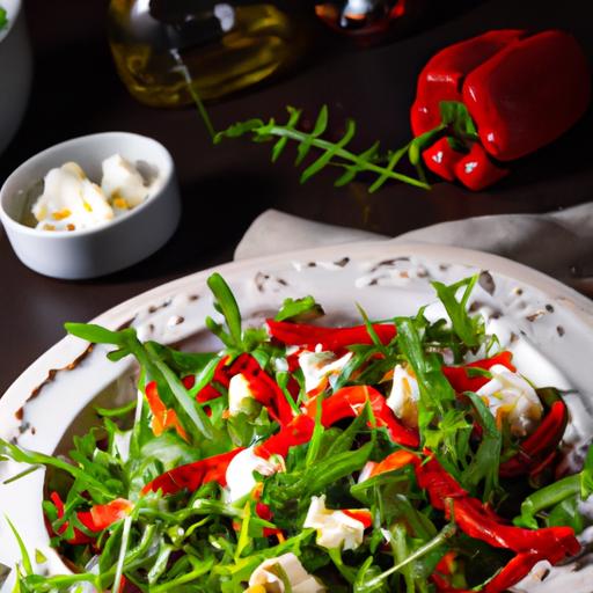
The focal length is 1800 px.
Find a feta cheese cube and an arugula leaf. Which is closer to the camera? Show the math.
Feta cheese cube: at (334, 526), depth ≈ 65.7 cm
Arugula leaf: at (323, 147), depth ≈ 89.6 cm
Compare the depths: 65.7 < 89.6
Closer: feta cheese cube
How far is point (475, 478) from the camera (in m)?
0.667
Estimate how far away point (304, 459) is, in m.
0.685
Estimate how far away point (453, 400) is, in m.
0.683
